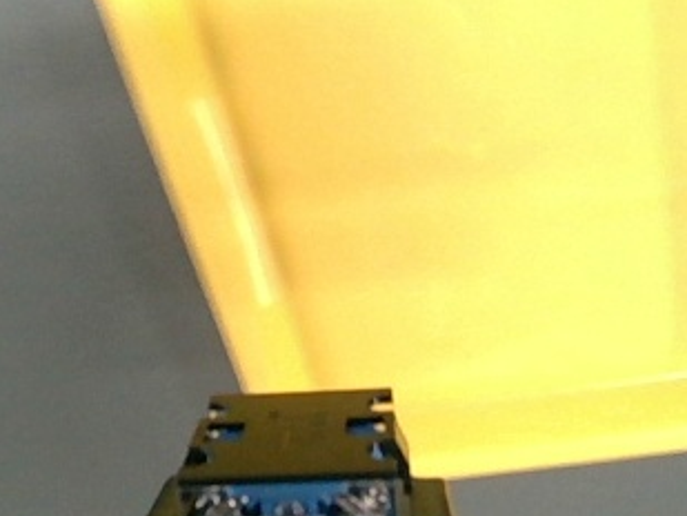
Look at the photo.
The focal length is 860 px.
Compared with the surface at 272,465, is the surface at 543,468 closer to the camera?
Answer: nope
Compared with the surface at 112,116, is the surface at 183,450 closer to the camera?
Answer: nope
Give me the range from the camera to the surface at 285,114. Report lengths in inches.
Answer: 15.2
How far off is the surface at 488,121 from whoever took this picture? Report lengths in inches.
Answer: 15.0
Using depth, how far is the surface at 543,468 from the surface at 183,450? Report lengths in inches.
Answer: 8.1
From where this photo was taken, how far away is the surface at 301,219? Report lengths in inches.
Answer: 16.3
